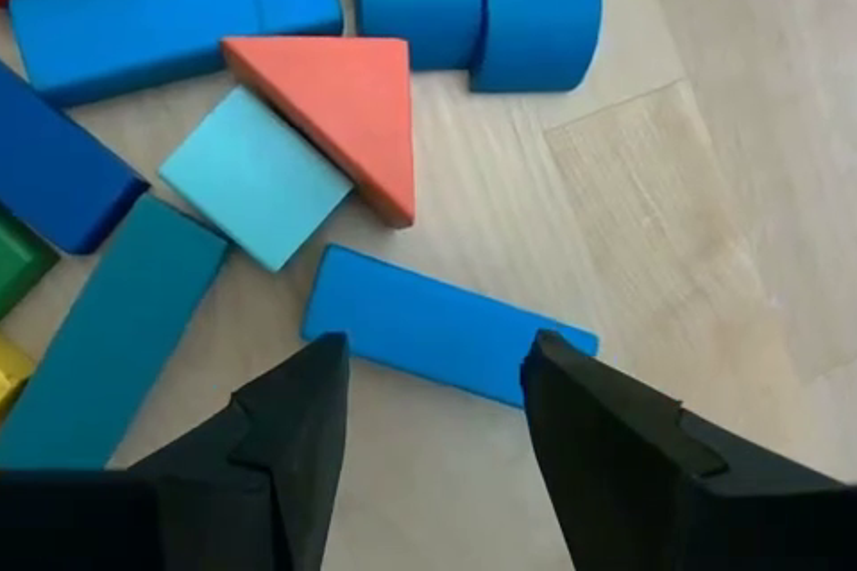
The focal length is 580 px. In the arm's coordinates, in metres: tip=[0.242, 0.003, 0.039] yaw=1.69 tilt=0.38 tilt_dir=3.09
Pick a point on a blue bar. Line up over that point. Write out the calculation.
Blue bar: pixel (449, 328)
Going straight down, the gripper lands at: (420, 327)
Error right in the image ≈ 0.008 m
Error up in the image ≈ 0.000 m
Image right, in the arm's axes = (cos(yaw), sin(yaw)) = (cos(1.69), sin(1.69)) = (-0.119, 0.993)
Image up, in the arm's axes = (-sin(yaw), cos(yaw)) = (-0.993, -0.119)
Move = error right · image right + error up · image up = 0.008 · (-0.119, 0.993) + 0.000 · (-0.993, -0.119) = (-0.001, 0.008) m
New position = tip + move = (0.242, 0.003) + (-0.001, 0.008) = (0.241, 0.011) m
Distance to move = √((-0.001)² + 0.008²) = 0.008 m
Lined up before the move (within 0.02 m)? 0.008 < 0.02, so yes
